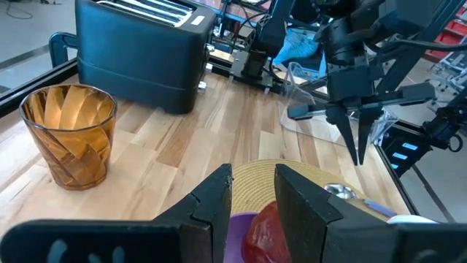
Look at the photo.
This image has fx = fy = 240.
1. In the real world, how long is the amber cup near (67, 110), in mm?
133 mm, roughly.
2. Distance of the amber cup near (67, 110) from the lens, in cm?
About 30.0 cm.
